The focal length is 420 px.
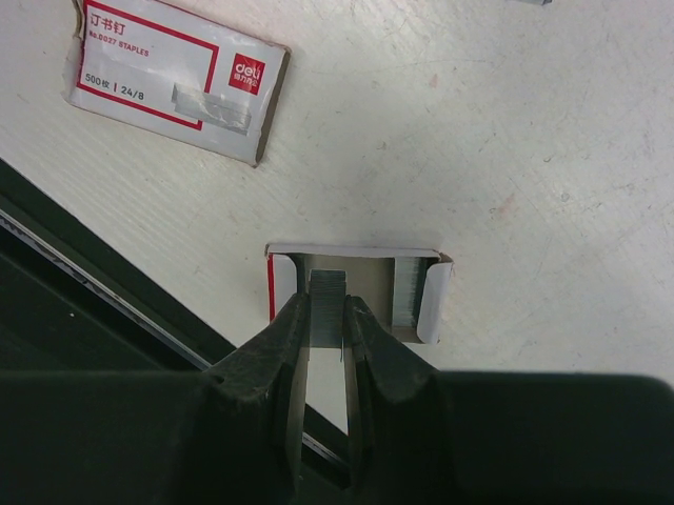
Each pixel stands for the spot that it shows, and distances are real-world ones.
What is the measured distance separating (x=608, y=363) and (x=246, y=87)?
0.191m

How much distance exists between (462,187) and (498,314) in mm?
59

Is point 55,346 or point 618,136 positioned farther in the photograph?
point 55,346

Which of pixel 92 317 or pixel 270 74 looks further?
pixel 92 317

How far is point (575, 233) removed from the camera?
0.525ft

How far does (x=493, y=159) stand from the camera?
0.149 metres

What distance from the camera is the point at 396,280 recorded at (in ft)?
0.542

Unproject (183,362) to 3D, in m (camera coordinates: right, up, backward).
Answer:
(-0.072, -0.053, -0.197)

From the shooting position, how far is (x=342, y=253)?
0.532 feet

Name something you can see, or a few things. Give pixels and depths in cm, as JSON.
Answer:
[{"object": "staple strip", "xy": [328, 289], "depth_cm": 14.1}, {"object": "open tray", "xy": [358, 275], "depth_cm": 16.7}]

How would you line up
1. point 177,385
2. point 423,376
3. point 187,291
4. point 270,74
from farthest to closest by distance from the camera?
point 187,291 → point 270,74 → point 423,376 → point 177,385

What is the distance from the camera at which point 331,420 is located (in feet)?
0.672

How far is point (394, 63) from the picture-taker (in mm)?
137

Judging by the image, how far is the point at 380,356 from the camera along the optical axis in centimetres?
8.9

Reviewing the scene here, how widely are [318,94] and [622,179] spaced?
115 millimetres

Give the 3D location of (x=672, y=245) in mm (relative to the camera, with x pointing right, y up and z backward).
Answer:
(133, 2, -161)

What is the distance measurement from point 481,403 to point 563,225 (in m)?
0.150

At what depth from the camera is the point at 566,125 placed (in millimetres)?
144
